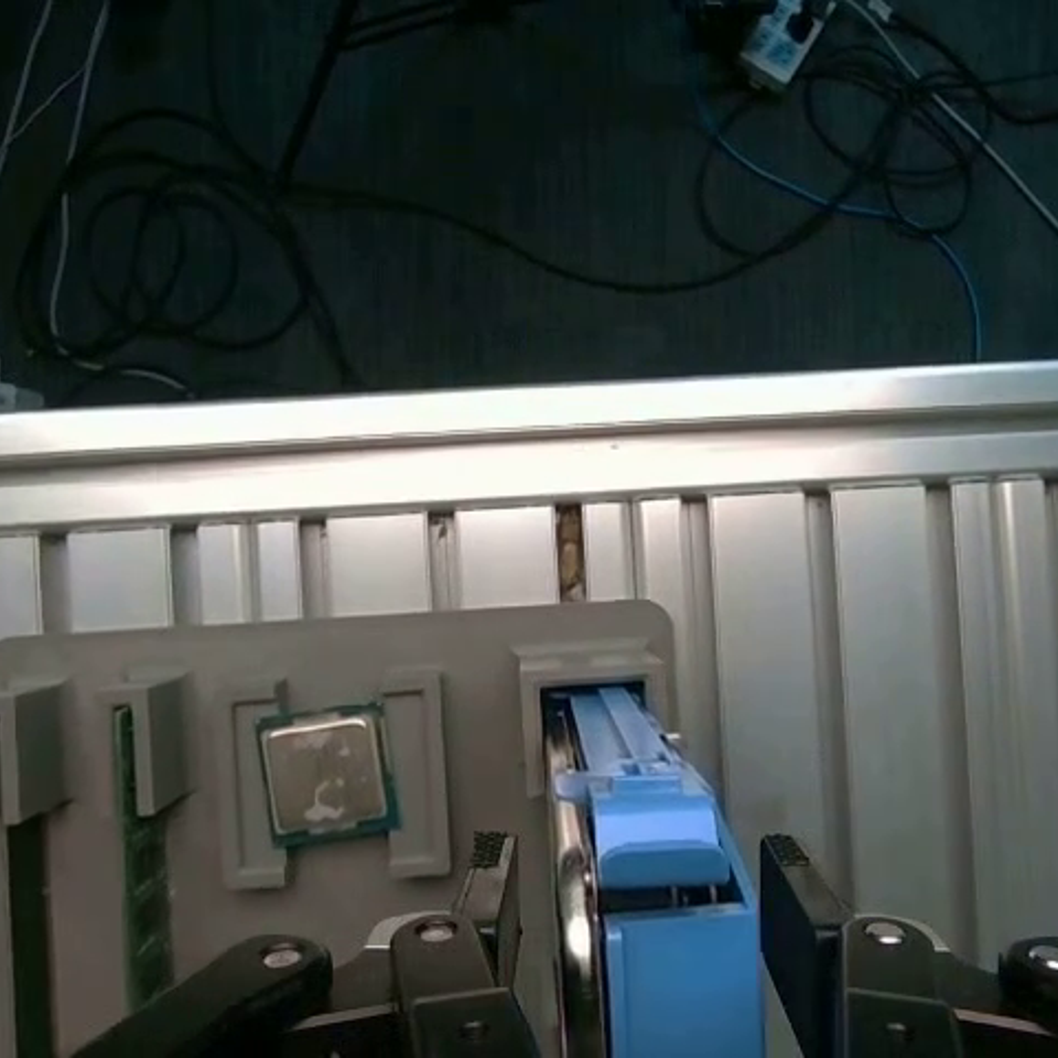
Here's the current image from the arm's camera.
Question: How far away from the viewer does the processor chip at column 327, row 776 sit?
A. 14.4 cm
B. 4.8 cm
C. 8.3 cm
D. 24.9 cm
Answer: D.

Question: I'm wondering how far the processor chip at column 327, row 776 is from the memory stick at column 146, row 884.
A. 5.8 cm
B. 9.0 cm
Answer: A.

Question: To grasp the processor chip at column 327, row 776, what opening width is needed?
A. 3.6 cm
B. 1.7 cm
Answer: A.

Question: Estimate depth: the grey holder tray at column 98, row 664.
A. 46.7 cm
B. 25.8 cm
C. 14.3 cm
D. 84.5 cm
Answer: B.

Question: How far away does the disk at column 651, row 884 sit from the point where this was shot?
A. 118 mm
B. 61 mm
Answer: A.

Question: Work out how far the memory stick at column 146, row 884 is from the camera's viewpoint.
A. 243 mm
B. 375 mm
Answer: A.

